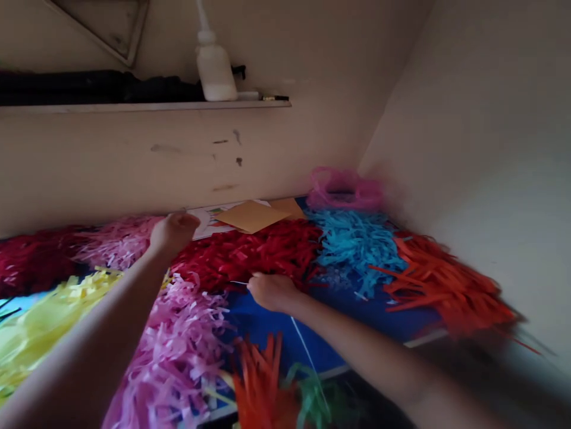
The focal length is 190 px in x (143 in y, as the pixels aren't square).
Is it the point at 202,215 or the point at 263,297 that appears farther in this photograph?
the point at 202,215

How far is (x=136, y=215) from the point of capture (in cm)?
57.3

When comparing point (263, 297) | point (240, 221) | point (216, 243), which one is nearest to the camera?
point (263, 297)

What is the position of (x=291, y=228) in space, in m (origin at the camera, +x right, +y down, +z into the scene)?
(0.018, 0.054, 0.543)

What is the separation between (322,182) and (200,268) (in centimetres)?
43.1

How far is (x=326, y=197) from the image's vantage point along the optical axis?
57.2cm

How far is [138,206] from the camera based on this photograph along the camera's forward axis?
0.553 metres

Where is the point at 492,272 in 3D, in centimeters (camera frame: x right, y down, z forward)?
(58.7, 22.0, 56.6)

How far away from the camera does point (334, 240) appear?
1.585ft

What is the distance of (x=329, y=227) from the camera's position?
522 millimetres

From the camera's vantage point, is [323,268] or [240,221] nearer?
[323,268]

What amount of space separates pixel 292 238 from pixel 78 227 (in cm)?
64.9

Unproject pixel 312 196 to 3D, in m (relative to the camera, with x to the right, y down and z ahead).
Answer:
(0.092, -0.085, 0.658)

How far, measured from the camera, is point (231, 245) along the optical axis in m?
0.493

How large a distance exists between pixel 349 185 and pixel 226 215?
429 mm

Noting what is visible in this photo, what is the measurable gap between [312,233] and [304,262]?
0.372 feet

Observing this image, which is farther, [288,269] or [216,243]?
[216,243]

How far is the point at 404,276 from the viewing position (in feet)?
1.385

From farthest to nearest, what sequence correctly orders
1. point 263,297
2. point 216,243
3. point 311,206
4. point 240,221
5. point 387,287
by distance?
point 311,206 > point 240,221 > point 216,243 > point 387,287 > point 263,297

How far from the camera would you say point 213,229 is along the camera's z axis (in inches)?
22.08

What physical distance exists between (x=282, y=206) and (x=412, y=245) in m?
0.403

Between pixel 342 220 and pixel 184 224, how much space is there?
39.7 cm

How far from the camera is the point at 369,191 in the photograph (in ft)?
2.057
